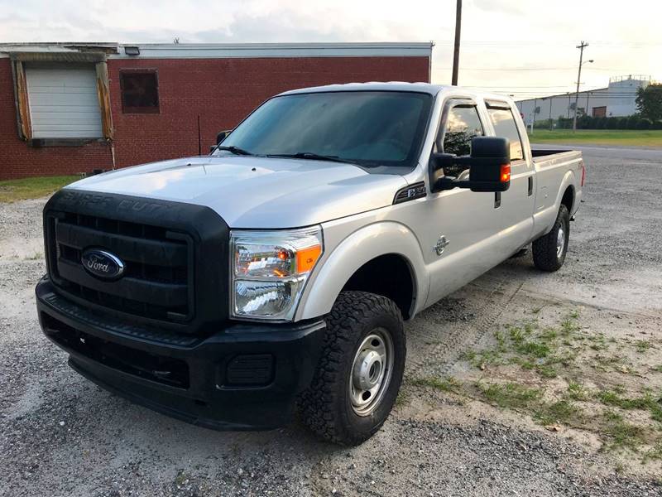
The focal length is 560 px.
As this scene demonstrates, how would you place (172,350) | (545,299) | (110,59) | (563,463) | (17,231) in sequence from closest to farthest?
(172,350), (563,463), (545,299), (17,231), (110,59)

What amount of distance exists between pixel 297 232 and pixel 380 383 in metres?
1.13

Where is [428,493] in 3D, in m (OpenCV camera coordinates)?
(0.46, 1.15, 2.66)

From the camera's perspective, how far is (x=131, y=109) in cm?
1909

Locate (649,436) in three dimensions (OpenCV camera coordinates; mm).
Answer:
(1747, 1029, 3100)

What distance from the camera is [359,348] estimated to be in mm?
2842

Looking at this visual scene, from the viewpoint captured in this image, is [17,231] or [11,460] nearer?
[11,460]

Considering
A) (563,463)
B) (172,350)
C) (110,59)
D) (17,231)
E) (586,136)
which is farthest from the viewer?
(586,136)

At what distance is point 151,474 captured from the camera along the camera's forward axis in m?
2.82

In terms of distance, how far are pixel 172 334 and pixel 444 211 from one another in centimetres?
193

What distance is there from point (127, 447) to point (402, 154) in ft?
7.67

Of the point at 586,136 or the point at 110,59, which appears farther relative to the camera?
the point at 586,136

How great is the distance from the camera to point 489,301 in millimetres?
5469

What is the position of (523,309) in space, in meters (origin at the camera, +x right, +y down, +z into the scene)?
(1.78, 0.56, 5.24)

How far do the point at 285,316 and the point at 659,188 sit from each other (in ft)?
47.5

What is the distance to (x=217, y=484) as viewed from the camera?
2752mm

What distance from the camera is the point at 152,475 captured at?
2816 millimetres

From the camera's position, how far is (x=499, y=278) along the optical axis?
6.28 metres

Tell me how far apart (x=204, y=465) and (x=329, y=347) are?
36.8 inches

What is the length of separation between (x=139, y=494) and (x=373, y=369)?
130cm

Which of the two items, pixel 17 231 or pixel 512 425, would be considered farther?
pixel 17 231

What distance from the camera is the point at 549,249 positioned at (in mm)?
6238

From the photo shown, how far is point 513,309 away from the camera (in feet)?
17.2
